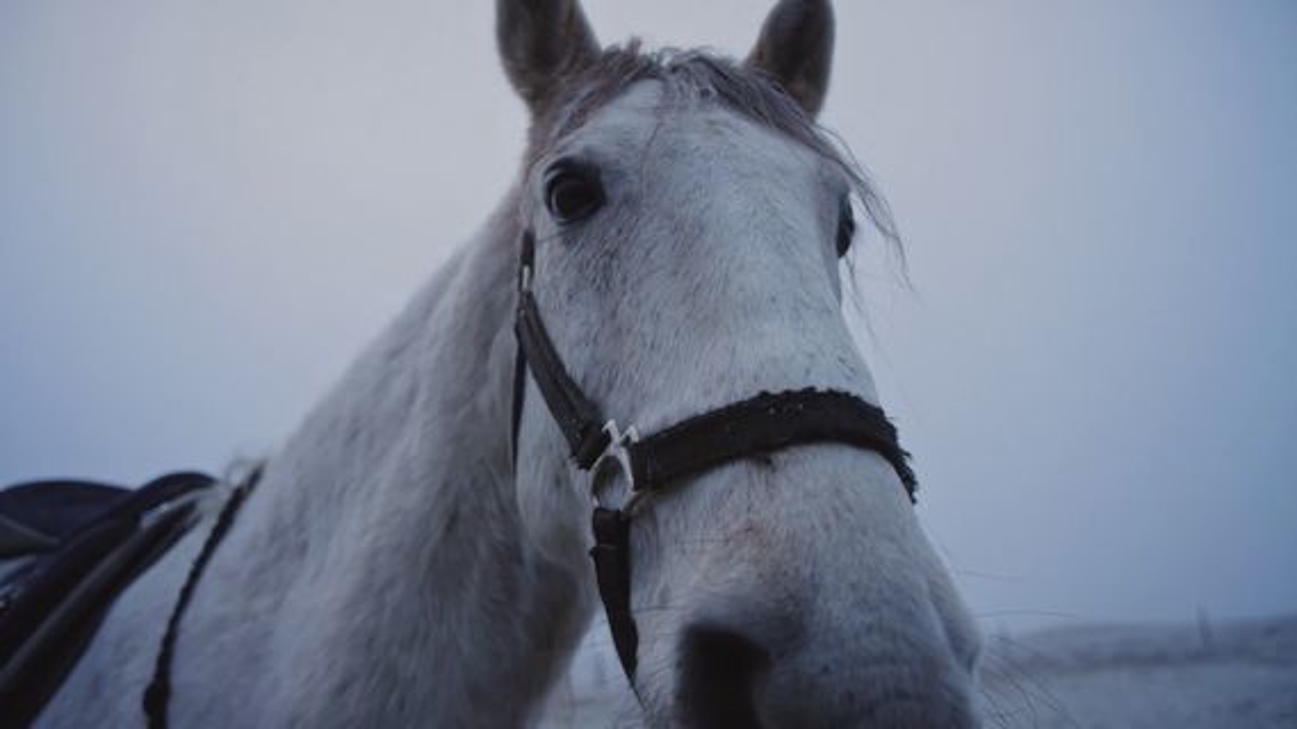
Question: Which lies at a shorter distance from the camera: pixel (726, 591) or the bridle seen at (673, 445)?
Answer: Pixel (726, 591).

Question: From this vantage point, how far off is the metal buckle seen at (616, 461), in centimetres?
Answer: Approx. 58.2 centimetres.

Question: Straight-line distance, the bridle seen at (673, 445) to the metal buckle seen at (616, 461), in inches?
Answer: Approx. 3.4 inches.

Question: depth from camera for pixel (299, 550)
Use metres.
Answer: Approx. 0.802 metres.

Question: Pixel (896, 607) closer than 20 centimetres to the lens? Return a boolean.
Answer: False

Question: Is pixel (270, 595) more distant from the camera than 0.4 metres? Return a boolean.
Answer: True

